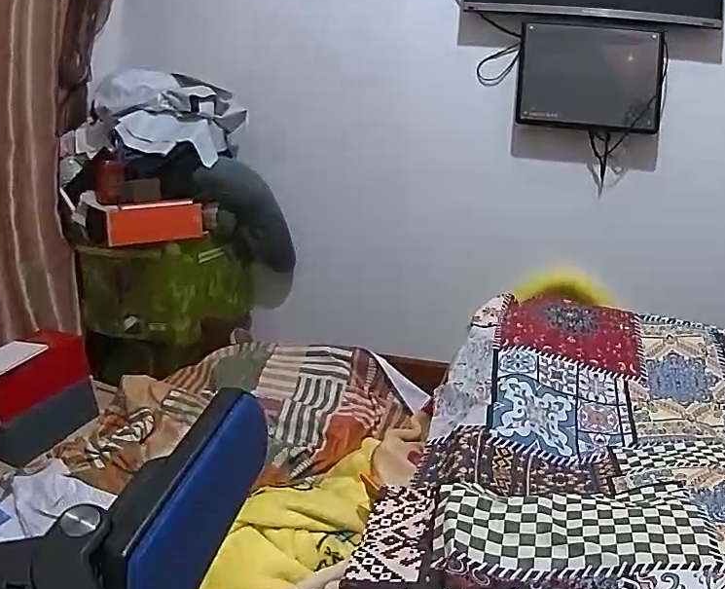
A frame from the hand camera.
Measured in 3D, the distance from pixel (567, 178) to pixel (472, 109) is one foot.
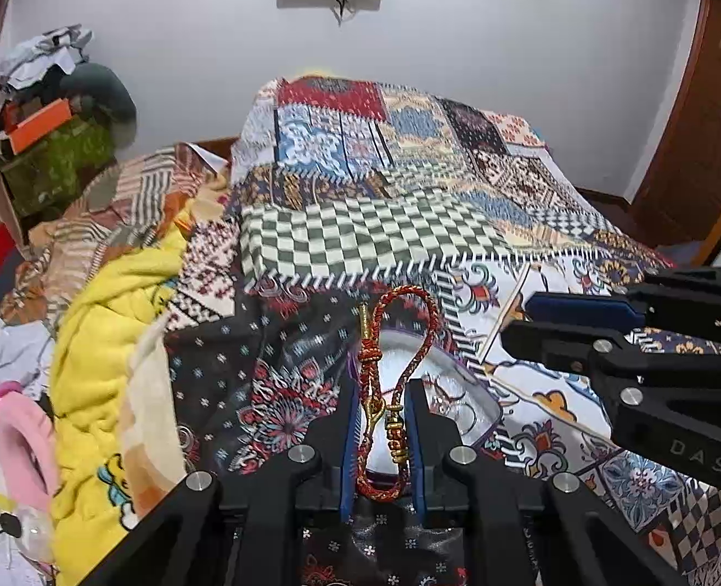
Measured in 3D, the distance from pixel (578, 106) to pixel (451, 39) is three feet.
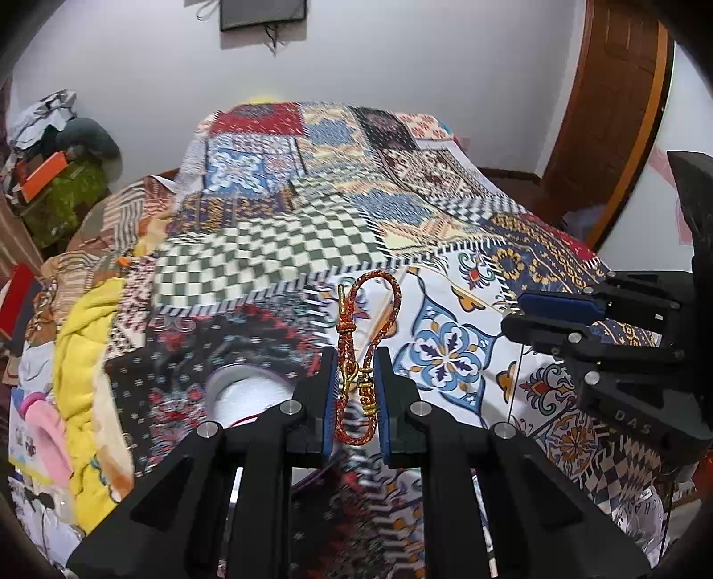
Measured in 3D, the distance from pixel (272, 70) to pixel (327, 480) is five feet.
